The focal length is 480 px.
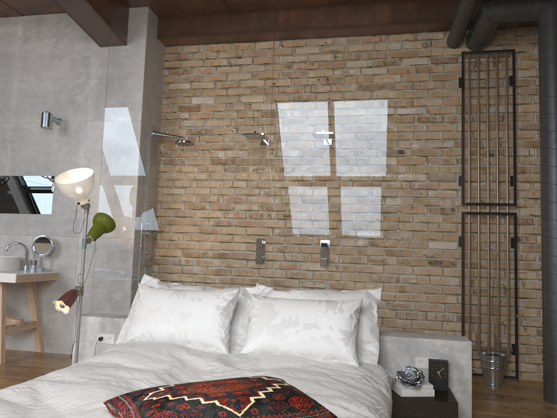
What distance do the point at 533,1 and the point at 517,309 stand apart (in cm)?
249

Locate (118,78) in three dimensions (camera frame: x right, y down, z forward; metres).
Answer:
(-1.32, -1.08, 3.99)

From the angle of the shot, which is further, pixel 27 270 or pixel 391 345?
pixel 27 270

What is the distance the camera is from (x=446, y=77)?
347 cm

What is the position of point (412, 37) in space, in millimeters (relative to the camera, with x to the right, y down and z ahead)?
(984, -1260, 3541)

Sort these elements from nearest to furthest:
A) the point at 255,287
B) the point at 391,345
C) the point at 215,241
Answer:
the point at 391,345
the point at 255,287
the point at 215,241

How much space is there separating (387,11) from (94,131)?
9.57 feet

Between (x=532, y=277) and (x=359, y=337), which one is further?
(x=532, y=277)

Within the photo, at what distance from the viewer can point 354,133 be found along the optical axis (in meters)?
3.56

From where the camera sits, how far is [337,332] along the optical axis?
285 cm

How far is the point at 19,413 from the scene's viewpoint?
1793mm

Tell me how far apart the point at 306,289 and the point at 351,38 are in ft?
6.26

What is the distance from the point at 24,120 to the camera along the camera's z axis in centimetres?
487

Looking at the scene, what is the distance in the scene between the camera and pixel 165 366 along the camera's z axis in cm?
259

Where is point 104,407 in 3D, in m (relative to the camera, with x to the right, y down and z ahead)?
(-0.66, 0.75, 1.83)

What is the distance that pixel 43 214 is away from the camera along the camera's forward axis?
472 cm

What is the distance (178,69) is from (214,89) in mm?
352

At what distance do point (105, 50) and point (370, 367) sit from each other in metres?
3.87

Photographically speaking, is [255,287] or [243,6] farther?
[243,6]

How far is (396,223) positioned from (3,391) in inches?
99.8

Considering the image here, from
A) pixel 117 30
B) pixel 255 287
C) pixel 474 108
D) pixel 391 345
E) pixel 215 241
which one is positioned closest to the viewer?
pixel 391 345

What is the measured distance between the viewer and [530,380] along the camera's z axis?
412 centimetres

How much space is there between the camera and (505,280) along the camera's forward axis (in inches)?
164
